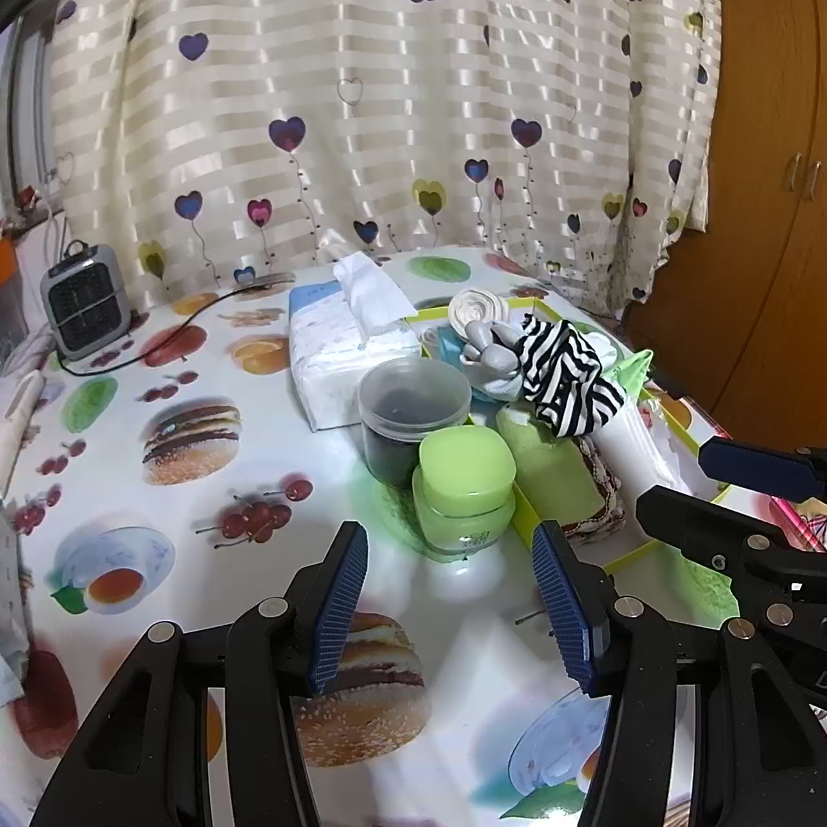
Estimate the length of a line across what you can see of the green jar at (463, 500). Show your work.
Real size ≈ 7.4 cm
Opposite edges: (463, 425), (463, 555)
Size in pixels = 555 − 425 = 130 px
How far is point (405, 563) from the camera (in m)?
0.220
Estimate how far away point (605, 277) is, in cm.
98.5
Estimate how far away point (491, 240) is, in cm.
74.0
